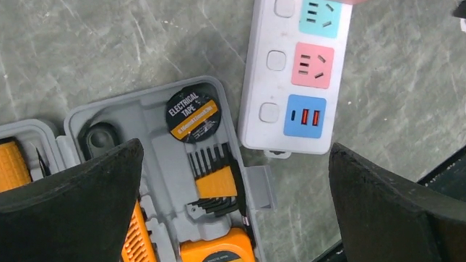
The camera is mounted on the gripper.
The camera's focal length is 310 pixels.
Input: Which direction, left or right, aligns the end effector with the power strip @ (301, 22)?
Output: Right.
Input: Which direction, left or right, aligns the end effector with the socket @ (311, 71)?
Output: Right.
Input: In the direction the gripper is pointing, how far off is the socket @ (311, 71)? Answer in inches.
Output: 4 in.
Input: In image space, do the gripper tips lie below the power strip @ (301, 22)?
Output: Yes.
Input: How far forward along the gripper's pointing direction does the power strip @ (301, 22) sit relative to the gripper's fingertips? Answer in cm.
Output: 13 cm.
